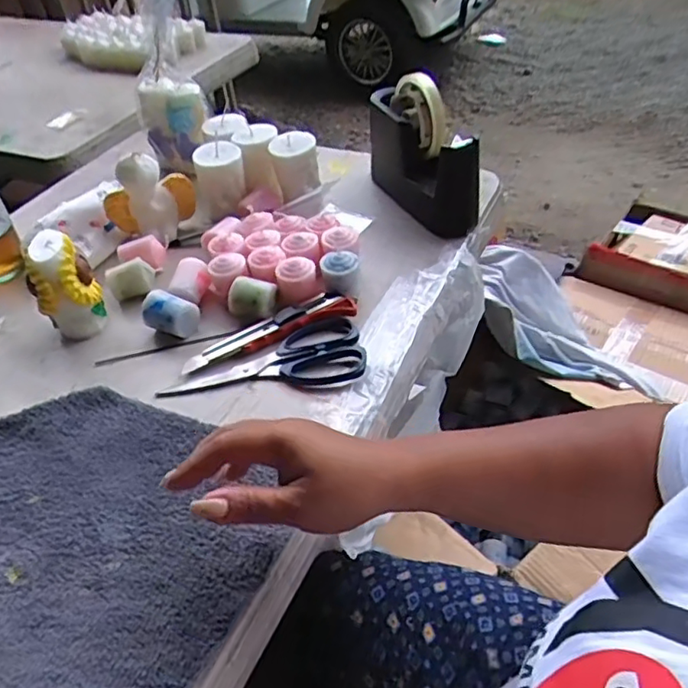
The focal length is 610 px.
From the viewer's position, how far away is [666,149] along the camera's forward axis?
2.214m

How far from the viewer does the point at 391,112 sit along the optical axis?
2.252 ft

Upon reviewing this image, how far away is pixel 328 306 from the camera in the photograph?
583 mm

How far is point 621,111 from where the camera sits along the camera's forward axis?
255.1 cm

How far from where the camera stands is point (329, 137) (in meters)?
2.773

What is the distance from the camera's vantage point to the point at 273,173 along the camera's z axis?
0.726 meters

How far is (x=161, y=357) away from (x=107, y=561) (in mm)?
210

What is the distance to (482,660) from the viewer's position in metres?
0.450

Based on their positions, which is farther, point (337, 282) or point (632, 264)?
point (632, 264)

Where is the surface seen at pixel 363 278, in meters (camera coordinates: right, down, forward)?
(0.020, -0.068, 0.632)

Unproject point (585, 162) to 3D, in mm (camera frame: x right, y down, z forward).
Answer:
(924, -696, 2342)

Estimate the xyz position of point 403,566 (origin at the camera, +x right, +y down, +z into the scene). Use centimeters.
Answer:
(5.6, 21.0, 57.7)

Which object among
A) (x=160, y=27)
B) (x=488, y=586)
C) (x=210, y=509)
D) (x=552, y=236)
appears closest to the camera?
(x=210, y=509)

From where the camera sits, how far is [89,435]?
0.509 metres

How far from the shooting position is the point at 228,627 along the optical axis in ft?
1.257

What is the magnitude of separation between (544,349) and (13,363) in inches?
27.05

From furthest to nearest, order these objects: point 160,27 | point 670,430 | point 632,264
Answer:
1. point 632,264
2. point 160,27
3. point 670,430

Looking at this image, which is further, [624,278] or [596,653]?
[624,278]

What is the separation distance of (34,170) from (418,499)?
34.93 inches

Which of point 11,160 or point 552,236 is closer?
point 11,160

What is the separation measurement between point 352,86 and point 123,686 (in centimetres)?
274.0

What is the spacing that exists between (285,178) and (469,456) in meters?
0.465

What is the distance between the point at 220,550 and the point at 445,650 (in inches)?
7.96
